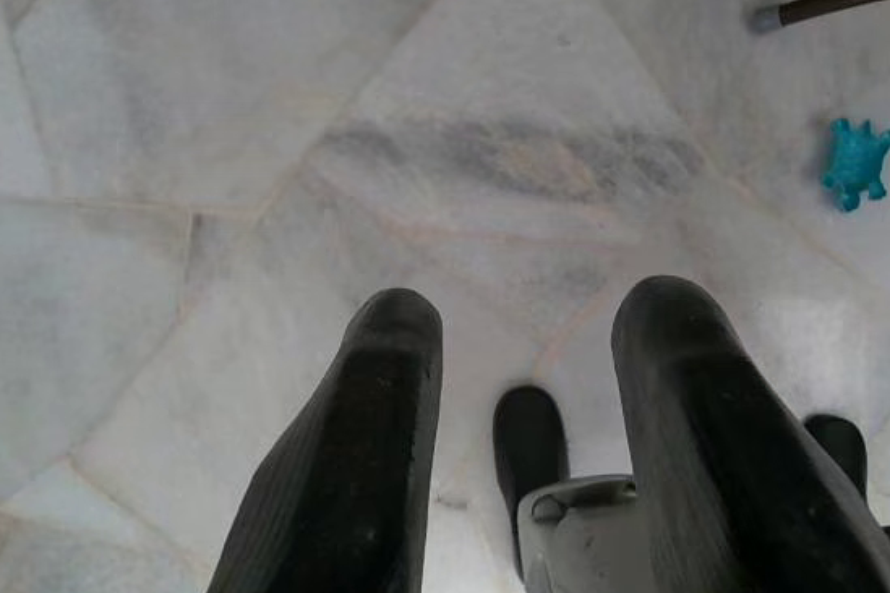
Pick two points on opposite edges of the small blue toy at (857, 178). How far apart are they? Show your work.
True size ~ 9.3 cm
Opposite edges: (852, 211), (867, 120)
Size in the image = sqrt((867 - 852)**2 + (211 - 120)**2) = 92 px
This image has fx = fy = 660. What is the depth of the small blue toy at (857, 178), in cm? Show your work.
Distance = focal length * true size / size in the image = 660 * 9.3 / 92 = 66.7 cm
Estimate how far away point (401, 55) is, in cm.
66.9
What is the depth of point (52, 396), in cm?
65.6
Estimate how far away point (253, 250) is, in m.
0.662
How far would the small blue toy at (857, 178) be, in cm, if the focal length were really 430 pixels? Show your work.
Distance = focal length * true size / size in the image = 430 * 9.3 / 92 = 43.5 cm
